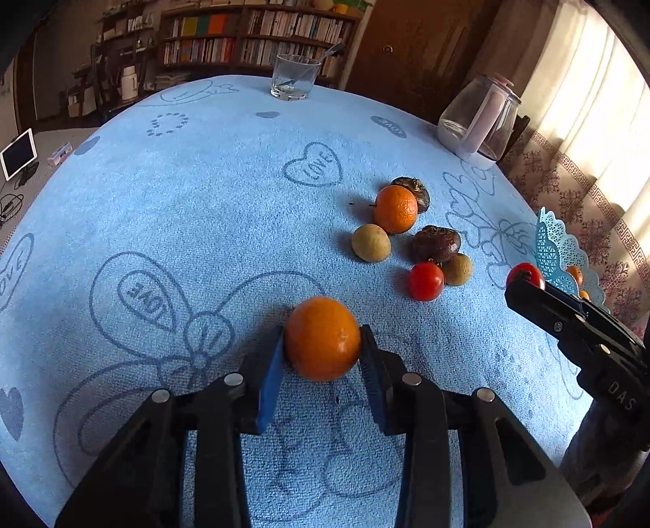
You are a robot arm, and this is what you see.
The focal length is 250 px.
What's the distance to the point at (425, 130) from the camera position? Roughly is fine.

43 centimeters

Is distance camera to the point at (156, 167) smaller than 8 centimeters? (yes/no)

No

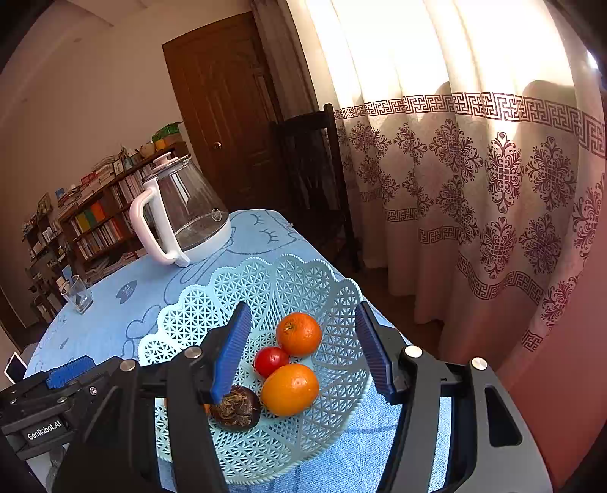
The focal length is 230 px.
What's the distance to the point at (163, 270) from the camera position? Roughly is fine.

41 centimeters

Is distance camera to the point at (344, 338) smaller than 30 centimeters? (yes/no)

Yes

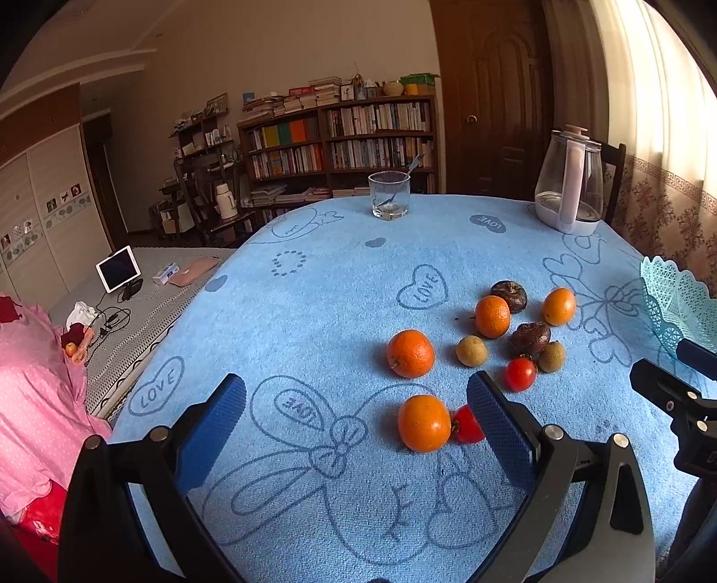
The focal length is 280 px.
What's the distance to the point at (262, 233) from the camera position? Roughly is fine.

47 centimeters

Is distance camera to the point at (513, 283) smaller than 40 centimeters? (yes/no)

Yes

